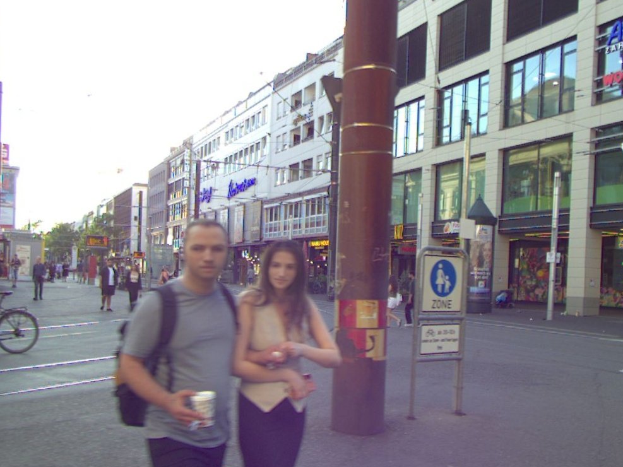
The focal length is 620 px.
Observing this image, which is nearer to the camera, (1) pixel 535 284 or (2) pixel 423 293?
(2) pixel 423 293

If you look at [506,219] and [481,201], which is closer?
[481,201]

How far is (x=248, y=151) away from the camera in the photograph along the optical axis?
66994 millimetres

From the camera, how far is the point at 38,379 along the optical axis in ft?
25.1

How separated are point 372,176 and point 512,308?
82.6ft

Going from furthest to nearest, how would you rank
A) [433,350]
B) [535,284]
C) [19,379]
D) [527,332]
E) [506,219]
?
[535,284] → [506,219] → [527,332] → [19,379] → [433,350]

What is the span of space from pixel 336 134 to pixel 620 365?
8713mm

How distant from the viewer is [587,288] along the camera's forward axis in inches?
1139

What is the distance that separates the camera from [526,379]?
9218mm

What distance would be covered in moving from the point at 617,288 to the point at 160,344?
113 ft

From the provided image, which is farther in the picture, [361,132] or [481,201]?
[481,201]

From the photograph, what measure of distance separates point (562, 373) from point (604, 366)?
83.6 inches

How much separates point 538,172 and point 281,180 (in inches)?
1496

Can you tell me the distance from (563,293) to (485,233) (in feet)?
14.3

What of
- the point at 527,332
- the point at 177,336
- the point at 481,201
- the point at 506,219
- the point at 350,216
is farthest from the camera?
the point at 506,219

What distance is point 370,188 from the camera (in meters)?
5.74

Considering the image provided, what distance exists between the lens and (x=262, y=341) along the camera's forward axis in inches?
107

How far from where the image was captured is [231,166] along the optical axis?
235 ft

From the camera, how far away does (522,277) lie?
38132mm

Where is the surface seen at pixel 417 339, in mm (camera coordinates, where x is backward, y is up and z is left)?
(-6154, -1010, -1033)

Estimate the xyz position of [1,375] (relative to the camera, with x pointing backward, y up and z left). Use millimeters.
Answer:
(-7661, -1759, 4009)

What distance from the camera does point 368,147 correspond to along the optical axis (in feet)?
19.0

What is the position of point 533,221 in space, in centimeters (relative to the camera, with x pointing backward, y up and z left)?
(-3150, 52, -1084)
